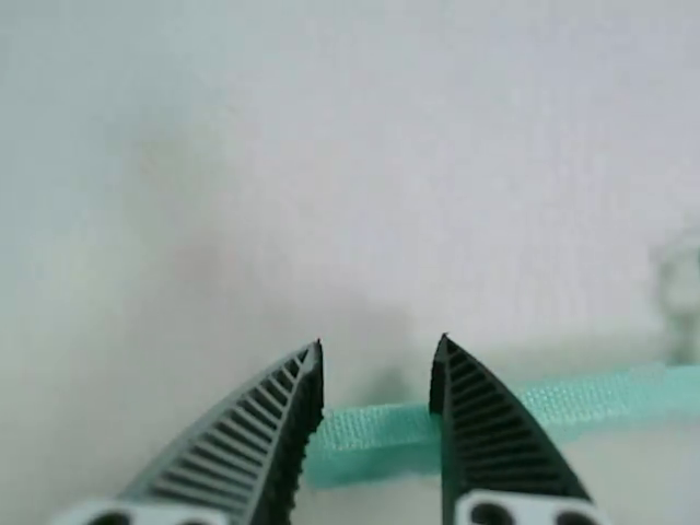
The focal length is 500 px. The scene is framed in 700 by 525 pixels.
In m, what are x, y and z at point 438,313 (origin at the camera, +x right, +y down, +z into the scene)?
(0.032, 0.018, 0.161)

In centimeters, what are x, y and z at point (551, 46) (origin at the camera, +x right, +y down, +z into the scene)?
(7.3, -7.3, 17.3)

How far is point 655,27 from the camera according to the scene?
0.559 feet

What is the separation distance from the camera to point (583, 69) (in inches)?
6.70

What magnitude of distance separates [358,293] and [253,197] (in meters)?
0.050

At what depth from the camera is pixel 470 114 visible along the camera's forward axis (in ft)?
0.562

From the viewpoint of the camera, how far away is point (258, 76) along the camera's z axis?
0.600ft

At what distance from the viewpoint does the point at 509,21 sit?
17.6cm

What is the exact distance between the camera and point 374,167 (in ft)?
0.562

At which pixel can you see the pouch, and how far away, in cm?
(569, 398), 14.1 cm

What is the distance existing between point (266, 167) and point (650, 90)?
0.132 metres

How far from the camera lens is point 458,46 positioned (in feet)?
0.578

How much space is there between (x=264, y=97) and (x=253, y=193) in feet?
0.118

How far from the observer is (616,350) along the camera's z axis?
0.157 metres

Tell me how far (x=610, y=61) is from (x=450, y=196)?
7.2 centimetres
